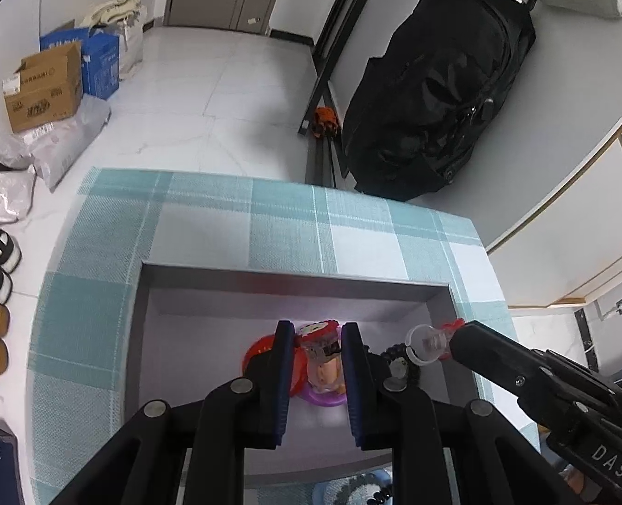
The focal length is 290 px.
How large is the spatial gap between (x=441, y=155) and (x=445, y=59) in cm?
15.5

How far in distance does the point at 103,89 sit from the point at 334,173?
3.302 ft

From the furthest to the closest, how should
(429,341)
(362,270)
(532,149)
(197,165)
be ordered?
(197,165) > (532,149) > (362,270) > (429,341)

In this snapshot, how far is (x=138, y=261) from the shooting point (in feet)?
0.573

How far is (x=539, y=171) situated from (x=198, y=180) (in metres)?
0.433

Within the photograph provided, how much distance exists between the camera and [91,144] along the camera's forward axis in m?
0.708

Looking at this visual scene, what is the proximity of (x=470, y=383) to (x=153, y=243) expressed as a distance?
9.12 inches

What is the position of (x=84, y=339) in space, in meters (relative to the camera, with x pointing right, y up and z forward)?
(-0.143, -0.053, 0.131)

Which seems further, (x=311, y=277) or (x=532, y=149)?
(x=532, y=149)

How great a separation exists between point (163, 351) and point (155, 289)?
43 mm

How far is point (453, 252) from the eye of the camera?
289 mm

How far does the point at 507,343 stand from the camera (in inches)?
3.91

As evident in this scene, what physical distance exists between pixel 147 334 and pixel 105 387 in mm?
53

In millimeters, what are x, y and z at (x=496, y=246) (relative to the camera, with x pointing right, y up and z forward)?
(306, 13, 399)

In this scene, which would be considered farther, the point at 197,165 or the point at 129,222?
the point at 197,165

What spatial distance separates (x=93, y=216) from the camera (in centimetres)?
17.6

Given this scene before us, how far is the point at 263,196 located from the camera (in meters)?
0.246

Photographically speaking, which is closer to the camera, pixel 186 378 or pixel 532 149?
pixel 186 378

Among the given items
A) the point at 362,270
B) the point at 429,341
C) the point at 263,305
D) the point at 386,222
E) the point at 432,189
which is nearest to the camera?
the point at 429,341

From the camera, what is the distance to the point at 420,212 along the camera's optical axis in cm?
30.8

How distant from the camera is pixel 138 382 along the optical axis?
0.103m

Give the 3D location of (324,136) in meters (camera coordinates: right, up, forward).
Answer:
(0.049, 0.442, 1.019)

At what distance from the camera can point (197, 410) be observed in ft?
0.236
